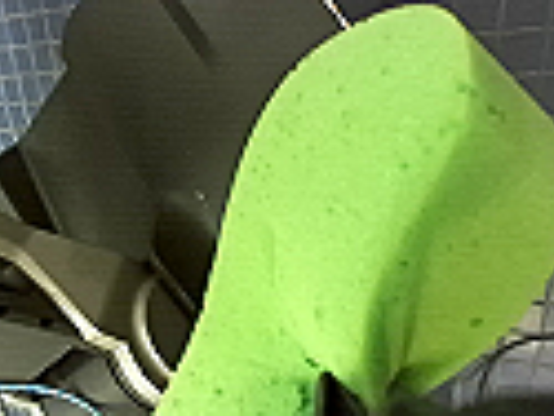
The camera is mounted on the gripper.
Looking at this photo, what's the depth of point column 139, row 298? 12.2 inches
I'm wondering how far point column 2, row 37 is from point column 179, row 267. 28.4 inches
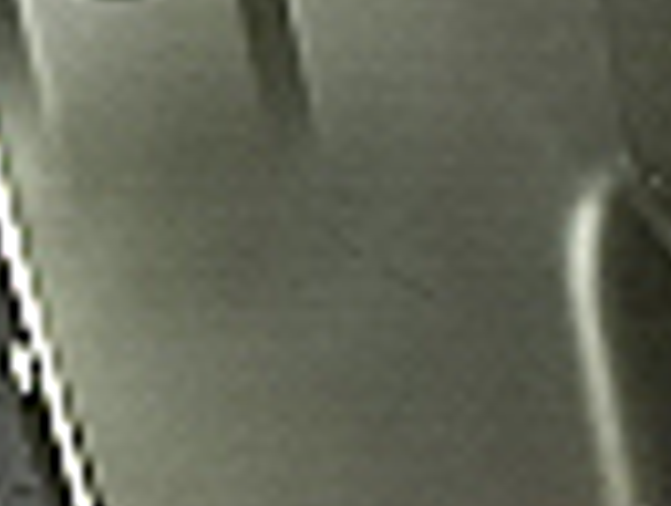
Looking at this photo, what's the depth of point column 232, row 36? 12.2 inches
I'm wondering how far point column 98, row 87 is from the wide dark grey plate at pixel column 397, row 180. 4.3 inches
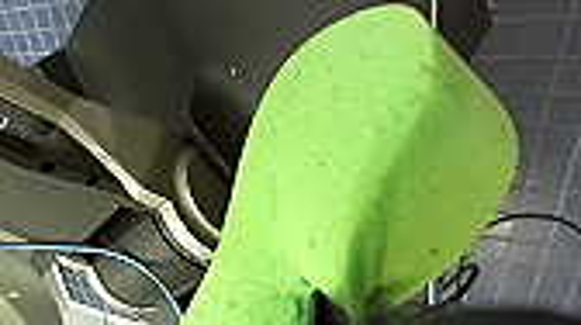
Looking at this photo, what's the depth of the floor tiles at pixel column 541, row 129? 18.1 inches
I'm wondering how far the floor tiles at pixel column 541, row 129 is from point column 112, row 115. 22.8 inches
